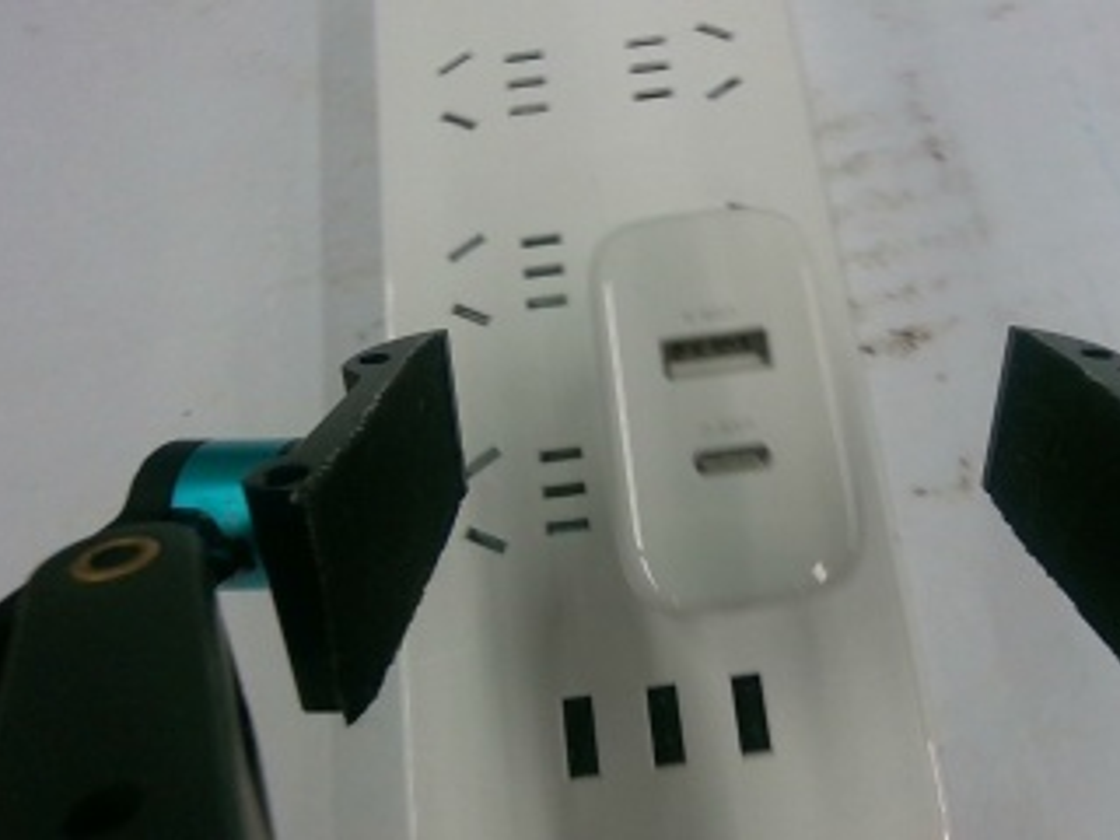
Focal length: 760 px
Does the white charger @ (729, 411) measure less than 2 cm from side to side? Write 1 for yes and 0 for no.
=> 0
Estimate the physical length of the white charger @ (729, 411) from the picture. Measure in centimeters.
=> 7.3 cm
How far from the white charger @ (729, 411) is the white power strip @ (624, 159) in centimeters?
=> 5.5 cm
